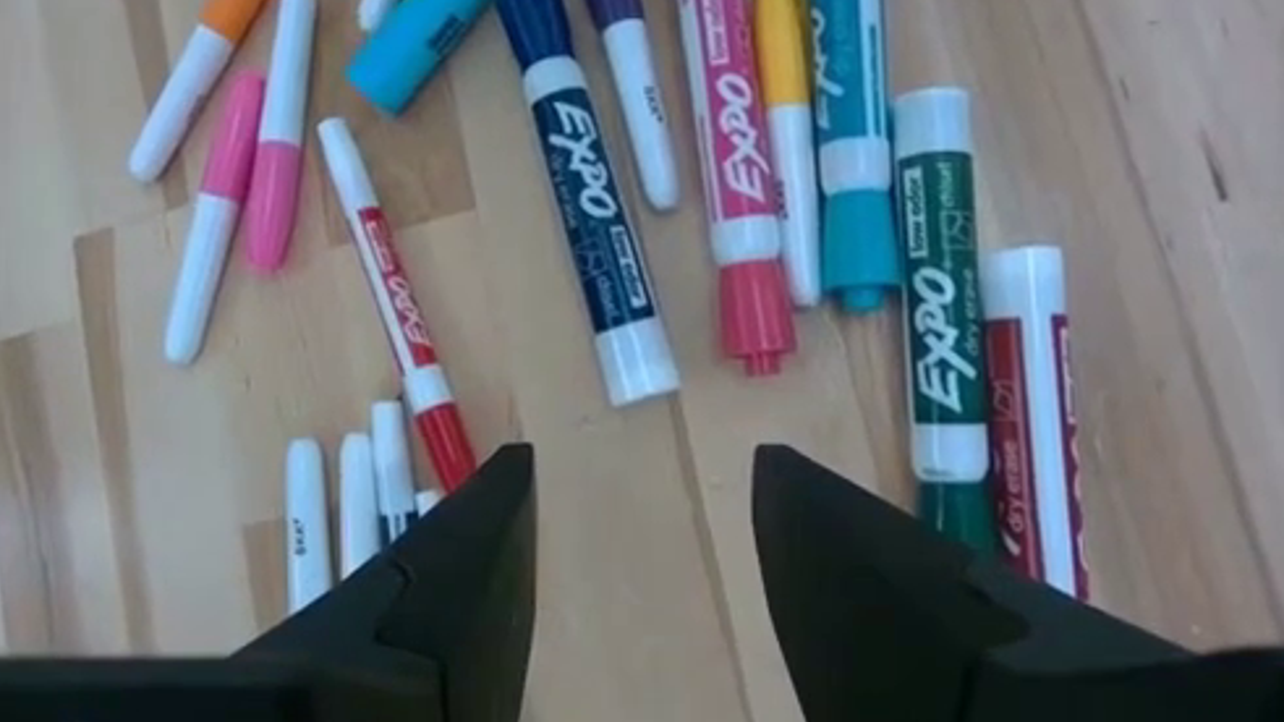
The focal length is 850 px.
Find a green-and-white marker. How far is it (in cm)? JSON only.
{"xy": [934, 111], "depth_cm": 20.1}
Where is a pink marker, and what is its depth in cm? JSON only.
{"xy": [273, 207], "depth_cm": 24.5}
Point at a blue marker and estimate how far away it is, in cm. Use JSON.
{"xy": [422, 30], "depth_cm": 23.4}
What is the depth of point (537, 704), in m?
0.22
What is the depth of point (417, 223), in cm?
24.5
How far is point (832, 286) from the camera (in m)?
0.20
